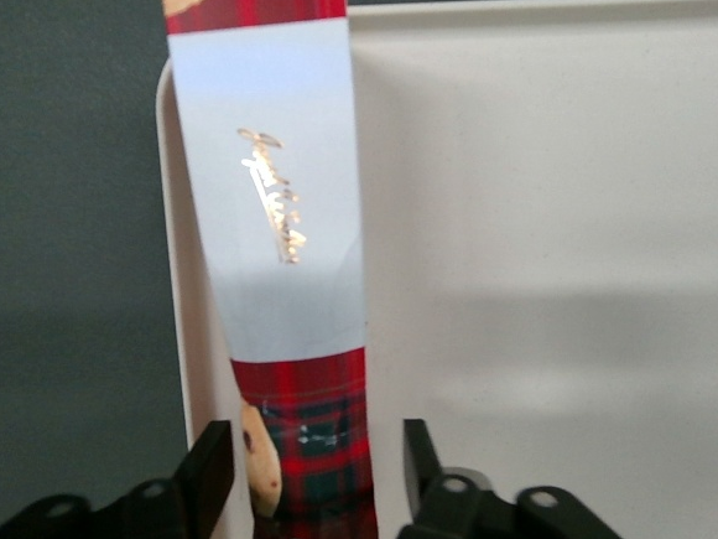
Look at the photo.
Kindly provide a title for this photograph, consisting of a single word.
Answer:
Packaging
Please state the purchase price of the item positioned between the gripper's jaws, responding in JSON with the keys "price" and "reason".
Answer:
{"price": null, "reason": "The price cannot be determined from the photo."}
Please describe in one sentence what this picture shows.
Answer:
The picture shows a package with red plaid ends, a pale middle section and shiny gold script, lying over a pale tray on a dark surface, with two black gripper jaws visible at the bottom.
For the log: distance between the red cookie box located at (275, 223) and the pale tray located at (541, 223) (centimetres)? A rough figure will do. Reply in plain English.
Answer:
The vector from the red cookie box located at (275, 223) to the pale tray located at (541, 223) has a length of 12 cm.
